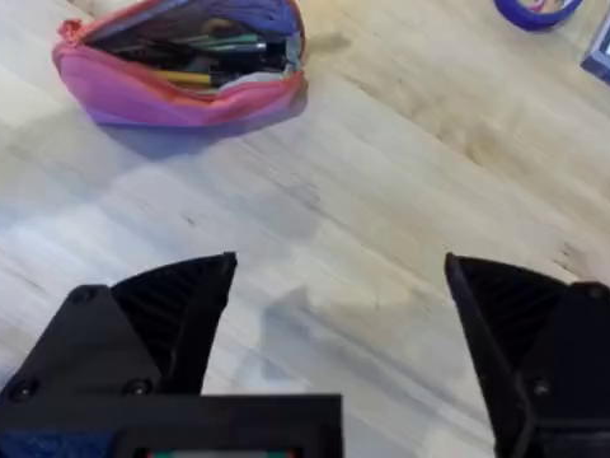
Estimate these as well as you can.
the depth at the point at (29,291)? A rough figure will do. 18 inches
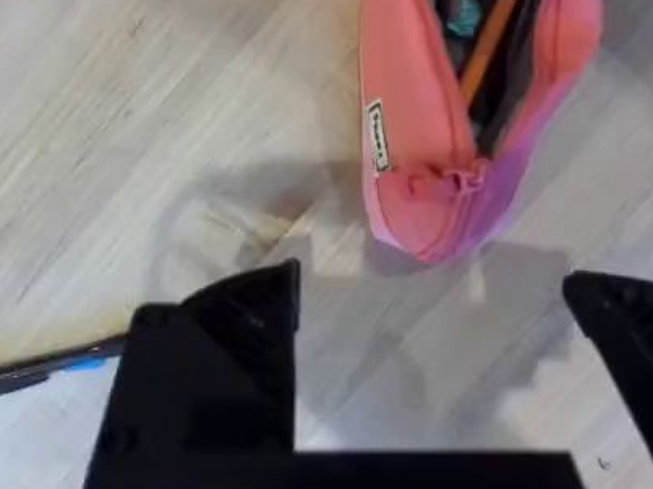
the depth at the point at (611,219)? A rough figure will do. 13 inches
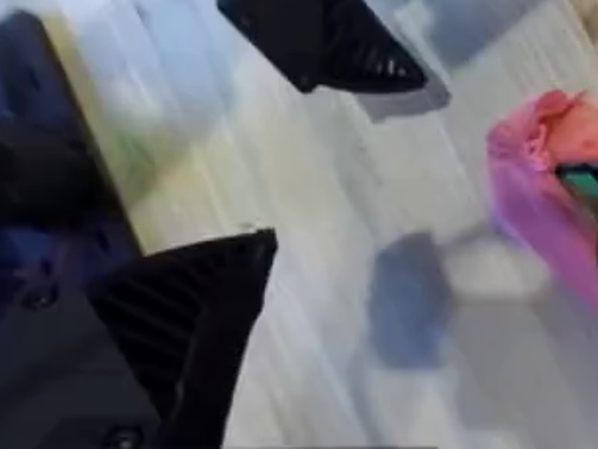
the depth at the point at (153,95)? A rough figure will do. 18 inches
